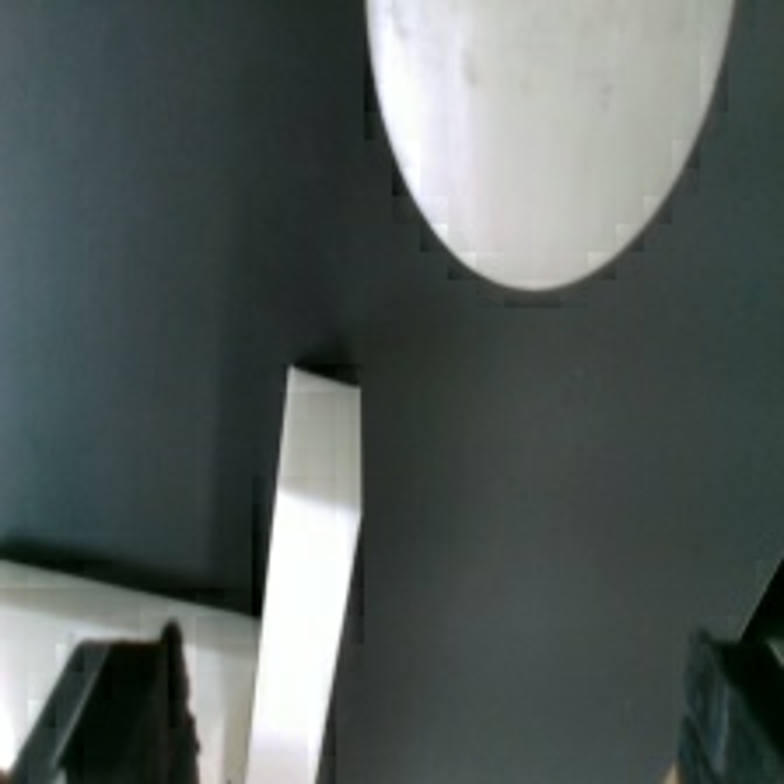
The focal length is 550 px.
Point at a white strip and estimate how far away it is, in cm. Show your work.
Pixel: (316, 579)
Edges: (266, 574), (349, 583)
Size in the image = √((349 − 266)² + (583 − 574)²) = 83 px
Real size ≈ 2.1 cm
Depth = focal length × real size ÷ size in the image = 550 × 2.1 ÷ 83 = 13.9 cm
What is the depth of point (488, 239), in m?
0.091
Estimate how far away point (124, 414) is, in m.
0.157
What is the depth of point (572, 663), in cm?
20.6
